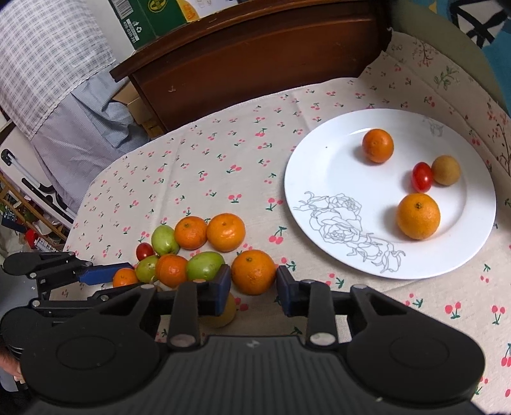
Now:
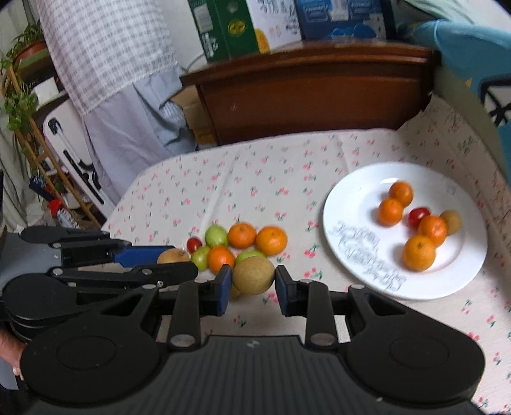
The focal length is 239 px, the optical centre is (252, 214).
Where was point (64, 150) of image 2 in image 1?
[23, 178]
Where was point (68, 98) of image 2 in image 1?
[14, 125]
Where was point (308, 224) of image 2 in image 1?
[269, 203]
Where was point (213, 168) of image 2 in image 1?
[159, 159]
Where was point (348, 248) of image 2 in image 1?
[323, 225]
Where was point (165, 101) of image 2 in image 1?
[107, 102]
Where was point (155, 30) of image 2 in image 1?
[85, 32]
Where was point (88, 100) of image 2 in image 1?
[31, 122]
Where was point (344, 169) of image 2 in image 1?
[303, 128]
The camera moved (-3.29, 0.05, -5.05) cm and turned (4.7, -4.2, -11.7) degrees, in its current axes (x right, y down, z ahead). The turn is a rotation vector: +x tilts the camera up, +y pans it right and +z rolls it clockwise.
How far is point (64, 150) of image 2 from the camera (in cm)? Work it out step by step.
Same point in image 1: (23, 178)
Lens distortion: too large to triangulate
Estimated depth ≈ 64.6 cm
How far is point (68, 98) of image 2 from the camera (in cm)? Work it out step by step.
Same point in image 1: (14, 125)
Lens distortion: too large to triangulate
Estimated depth ≈ 59.5 cm
